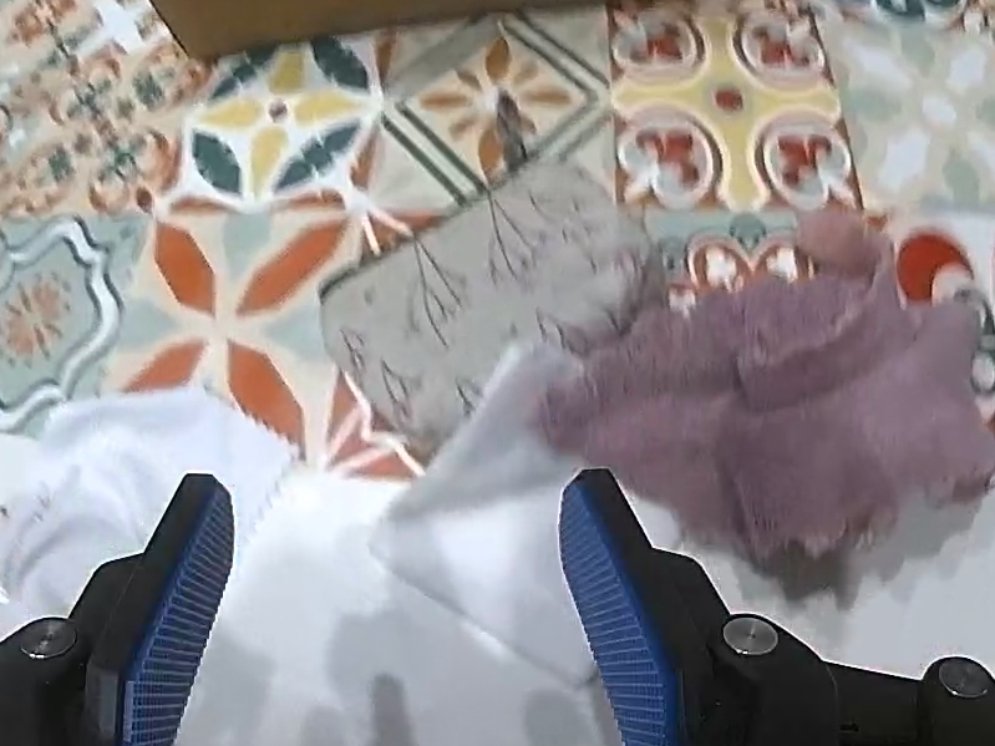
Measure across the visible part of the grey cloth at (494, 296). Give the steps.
Physical size: about 9.9 cm
Edge pixels: (354, 383), (626, 215)
Size in the image = sqrt((626 - 354)^2 + (383 - 215)^2) = 320 px
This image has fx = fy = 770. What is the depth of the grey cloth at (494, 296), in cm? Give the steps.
Distance = focal length * physical size / size in the image = 770 * 9.9 / 320 = 23.8 cm
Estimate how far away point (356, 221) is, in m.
0.28
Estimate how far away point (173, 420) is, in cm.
25.2
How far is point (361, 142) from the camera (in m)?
0.29
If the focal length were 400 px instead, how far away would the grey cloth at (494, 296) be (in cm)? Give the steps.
Distance = focal length * physical size / size in the image = 400 * 9.9 / 320 = 12.4 cm
